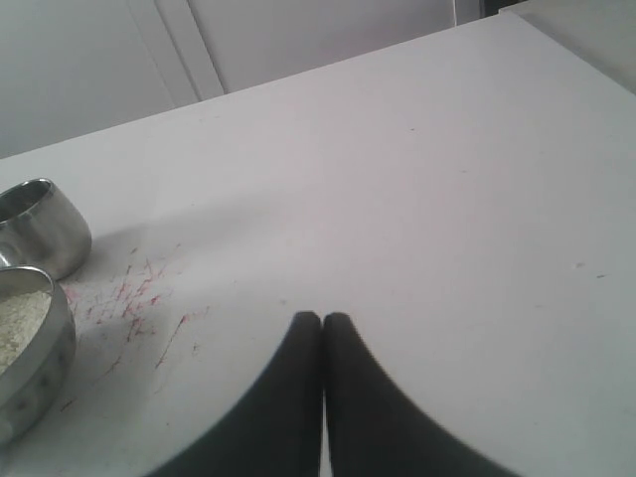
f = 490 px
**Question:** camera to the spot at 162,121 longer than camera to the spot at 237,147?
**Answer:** yes

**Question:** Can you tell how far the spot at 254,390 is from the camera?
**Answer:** 7.9 centimeters

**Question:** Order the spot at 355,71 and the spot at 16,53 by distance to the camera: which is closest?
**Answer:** the spot at 355,71

